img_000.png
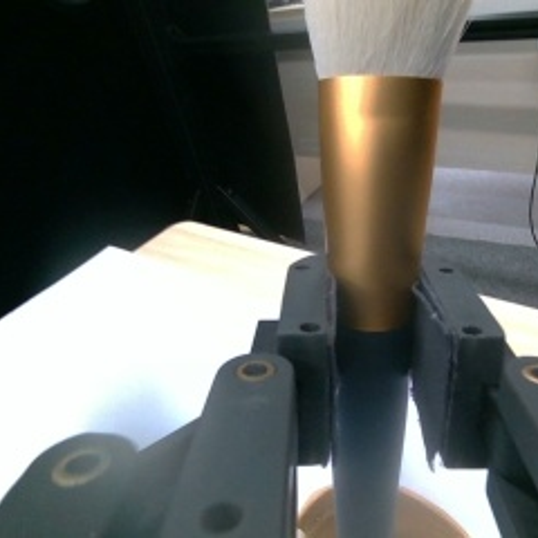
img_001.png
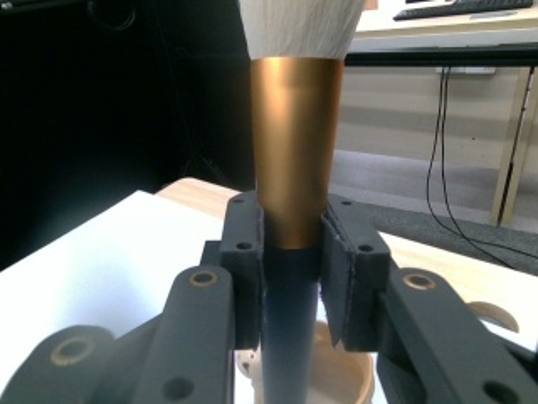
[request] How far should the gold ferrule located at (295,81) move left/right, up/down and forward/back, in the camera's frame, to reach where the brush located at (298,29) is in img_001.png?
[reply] 0.1 cm to the right; 1.0 cm up; 0.1 cm back.
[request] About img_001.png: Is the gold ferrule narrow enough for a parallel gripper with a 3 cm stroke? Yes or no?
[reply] Yes.
